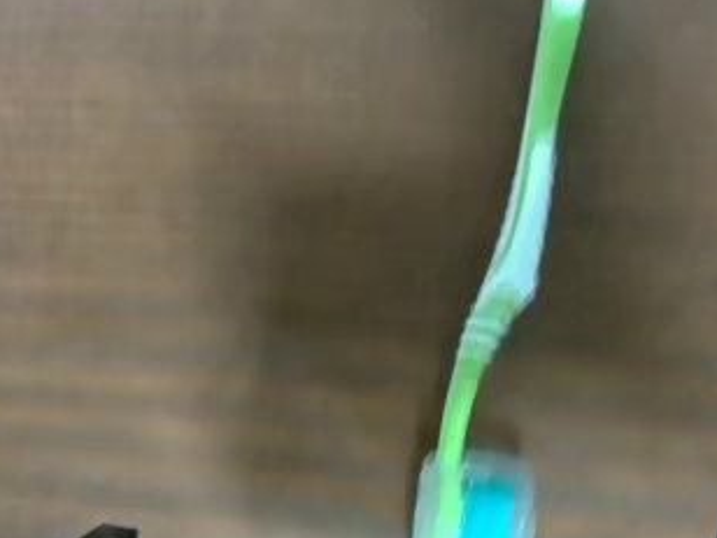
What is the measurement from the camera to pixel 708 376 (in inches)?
6.44

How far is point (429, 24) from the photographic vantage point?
187mm

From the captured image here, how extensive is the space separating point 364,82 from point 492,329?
0.221 ft

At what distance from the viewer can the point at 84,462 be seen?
0.572 feet

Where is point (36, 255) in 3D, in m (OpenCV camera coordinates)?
(-0.076, -0.003, 0.186)

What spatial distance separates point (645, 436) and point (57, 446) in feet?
0.437

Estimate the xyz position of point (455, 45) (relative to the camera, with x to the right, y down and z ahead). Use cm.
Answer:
(2.4, -5.4, 18.5)

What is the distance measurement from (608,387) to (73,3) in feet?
0.531

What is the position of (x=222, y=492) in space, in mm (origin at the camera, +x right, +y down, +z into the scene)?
(-30, 50, 170)

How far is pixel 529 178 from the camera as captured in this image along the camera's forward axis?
175 millimetres

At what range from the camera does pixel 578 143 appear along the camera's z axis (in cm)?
17.8

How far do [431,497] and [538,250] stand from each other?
61 mm

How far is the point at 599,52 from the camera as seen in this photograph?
0.181 meters

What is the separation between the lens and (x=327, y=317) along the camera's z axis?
175mm

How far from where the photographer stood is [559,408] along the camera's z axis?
6.52 inches

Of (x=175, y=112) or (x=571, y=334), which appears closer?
(x=571, y=334)

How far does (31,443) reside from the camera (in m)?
0.177

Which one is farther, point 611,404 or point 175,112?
point 175,112

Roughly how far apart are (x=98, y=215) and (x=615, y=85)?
12.8 centimetres

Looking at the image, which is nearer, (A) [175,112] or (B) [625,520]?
(B) [625,520]

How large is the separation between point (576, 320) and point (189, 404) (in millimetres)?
90
